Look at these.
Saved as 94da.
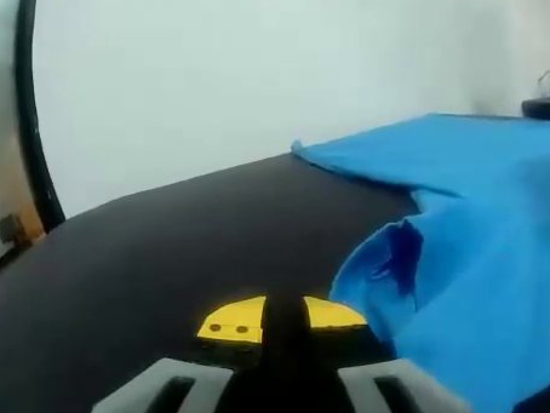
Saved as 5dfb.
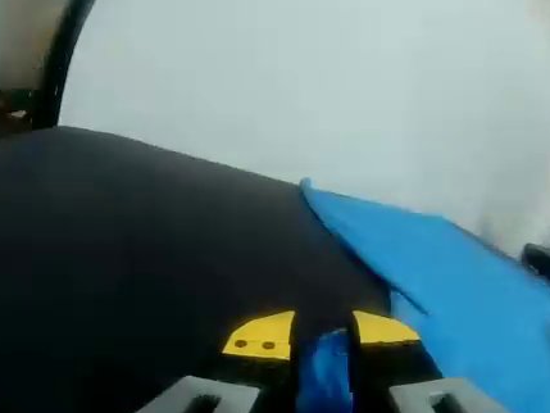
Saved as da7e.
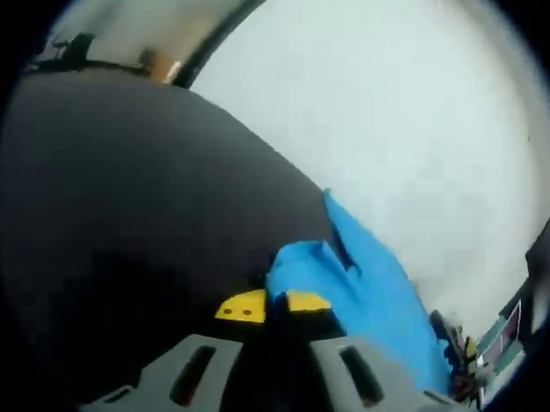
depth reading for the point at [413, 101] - 47.2 centimetres
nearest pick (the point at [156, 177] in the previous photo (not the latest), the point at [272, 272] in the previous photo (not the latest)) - the point at [272, 272] in the previous photo (not the latest)
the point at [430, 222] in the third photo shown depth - 61.9 centimetres
